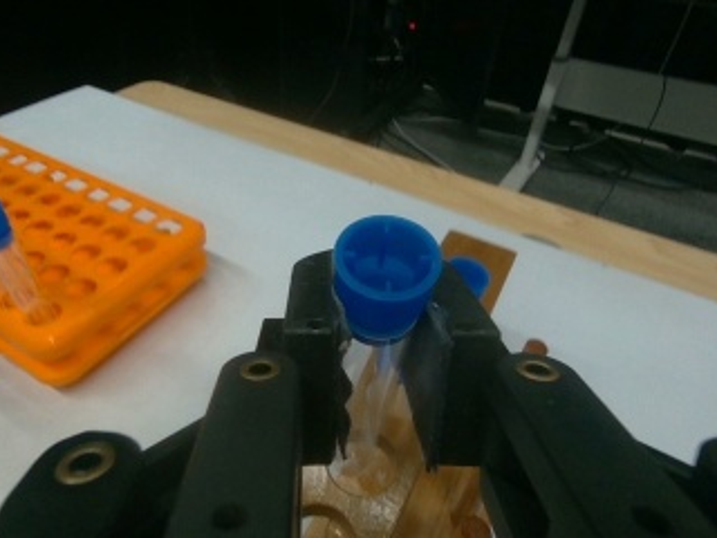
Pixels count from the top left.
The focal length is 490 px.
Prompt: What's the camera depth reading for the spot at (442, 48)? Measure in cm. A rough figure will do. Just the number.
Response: 187

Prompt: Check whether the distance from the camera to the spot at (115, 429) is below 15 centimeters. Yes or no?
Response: no

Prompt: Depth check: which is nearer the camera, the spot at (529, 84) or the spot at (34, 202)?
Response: spot at (34, 202)

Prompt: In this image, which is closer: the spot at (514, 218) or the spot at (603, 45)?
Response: spot at (514, 218)

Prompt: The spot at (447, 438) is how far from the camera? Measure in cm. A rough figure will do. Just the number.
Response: 8

